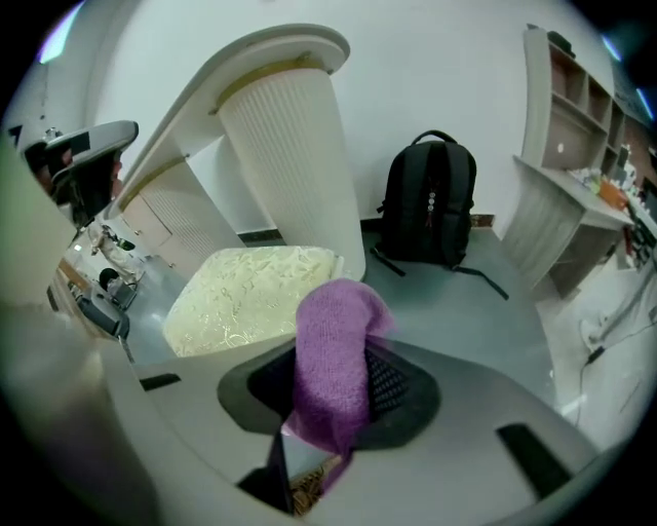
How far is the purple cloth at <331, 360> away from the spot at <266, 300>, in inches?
A string stretched from the purple cloth at <331, 360> to the spot at <266, 300> would measure 5.7 inches.
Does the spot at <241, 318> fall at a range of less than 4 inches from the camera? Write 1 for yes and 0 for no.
0
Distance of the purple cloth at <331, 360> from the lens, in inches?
In camera coordinates, the purple cloth at <331, 360> has a depth of 3.0 inches.
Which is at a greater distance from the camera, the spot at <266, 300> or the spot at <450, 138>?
Of the two, the spot at <266, 300> and the spot at <450, 138>, the farther is the spot at <450, 138>.
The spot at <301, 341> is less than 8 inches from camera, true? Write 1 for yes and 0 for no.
1
